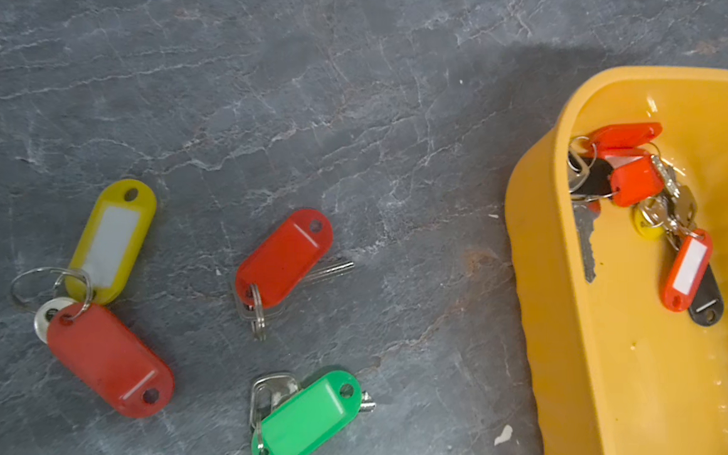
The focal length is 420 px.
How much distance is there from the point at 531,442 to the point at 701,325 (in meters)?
0.13

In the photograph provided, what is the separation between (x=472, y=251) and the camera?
0.21 m

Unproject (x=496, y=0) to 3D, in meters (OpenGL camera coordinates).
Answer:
(0.079, 0.125, -0.244)

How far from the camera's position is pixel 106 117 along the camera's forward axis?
194mm

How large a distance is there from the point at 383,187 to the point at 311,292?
0.193ft

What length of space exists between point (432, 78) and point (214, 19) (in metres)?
0.11

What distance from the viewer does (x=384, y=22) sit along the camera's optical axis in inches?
8.93

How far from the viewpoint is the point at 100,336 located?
0.17 metres

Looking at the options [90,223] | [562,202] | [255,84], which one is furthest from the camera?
[255,84]

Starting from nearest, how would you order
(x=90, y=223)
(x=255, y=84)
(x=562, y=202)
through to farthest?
1. (x=562, y=202)
2. (x=90, y=223)
3. (x=255, y=84)

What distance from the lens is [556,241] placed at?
6.32 inches

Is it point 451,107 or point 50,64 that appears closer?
point 50,64

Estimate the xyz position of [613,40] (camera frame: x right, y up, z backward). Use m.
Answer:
(0.164, 0.114, -0.258)

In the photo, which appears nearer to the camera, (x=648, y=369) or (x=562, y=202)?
(x=562, y=202)

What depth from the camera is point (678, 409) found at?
21.9 cm

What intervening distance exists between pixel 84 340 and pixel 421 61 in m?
0.19

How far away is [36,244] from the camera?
0.18 meters

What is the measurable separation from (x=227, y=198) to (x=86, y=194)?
5.2 cm

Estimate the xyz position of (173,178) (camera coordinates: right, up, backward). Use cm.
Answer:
(-7.9, 1.9, -19.5)

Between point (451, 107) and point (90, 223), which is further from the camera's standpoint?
point (451, 107)

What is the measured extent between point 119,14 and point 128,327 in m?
0.13

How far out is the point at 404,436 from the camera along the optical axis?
0.629 feet

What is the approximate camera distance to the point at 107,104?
0.640ft
